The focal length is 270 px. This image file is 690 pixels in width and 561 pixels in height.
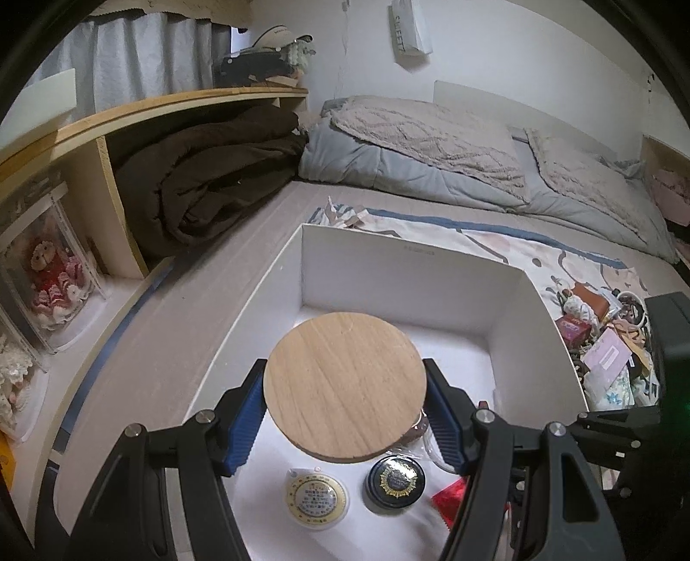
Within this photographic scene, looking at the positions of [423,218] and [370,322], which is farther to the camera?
[423,218]

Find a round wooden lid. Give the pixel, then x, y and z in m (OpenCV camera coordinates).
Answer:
(345, 386), at (0.001, 0.035, 0.099)

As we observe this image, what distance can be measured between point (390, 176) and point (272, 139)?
349 millimetres

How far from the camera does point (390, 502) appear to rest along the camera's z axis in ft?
0.53

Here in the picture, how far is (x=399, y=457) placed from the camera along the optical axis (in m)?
0.19

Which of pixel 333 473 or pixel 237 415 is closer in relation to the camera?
pixel 237 415

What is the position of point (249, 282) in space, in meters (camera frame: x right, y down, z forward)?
(-0.147, -0.023, 0.401)

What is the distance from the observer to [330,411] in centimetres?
9.1

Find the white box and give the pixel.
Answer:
[414, 268]

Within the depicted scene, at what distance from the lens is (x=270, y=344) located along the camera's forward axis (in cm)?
24.0

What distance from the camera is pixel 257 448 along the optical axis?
203 millimetres

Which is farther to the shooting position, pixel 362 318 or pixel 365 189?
pixel 365 189

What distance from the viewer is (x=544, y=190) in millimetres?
687

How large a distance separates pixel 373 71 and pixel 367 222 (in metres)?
0.88

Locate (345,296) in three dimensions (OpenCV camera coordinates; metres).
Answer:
(0.004, 0.000, 0.326)

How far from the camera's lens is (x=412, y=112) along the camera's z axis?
2.450ft

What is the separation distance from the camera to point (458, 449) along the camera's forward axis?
0.07 m

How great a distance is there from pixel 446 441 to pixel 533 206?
3.113 feet

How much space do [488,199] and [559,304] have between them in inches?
18.54
